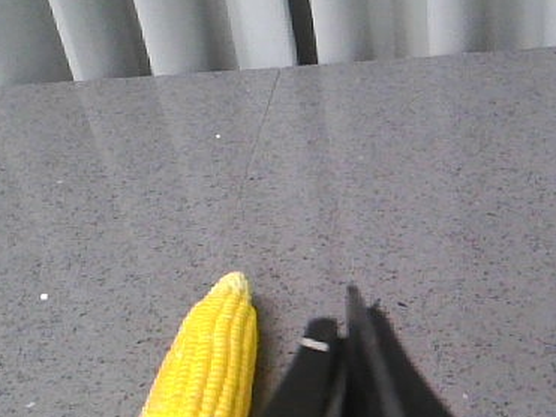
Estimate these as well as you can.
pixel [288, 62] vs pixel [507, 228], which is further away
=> pixel [288, 62]
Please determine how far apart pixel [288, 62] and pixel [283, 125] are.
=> 138 millimetres
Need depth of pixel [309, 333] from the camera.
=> 104 millimetres
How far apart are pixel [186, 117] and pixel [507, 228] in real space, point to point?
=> 329 millimetres
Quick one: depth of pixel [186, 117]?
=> 687 millimetres
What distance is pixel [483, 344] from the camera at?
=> 402 millimetres
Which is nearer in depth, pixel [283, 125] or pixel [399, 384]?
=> pixel [399, 384]
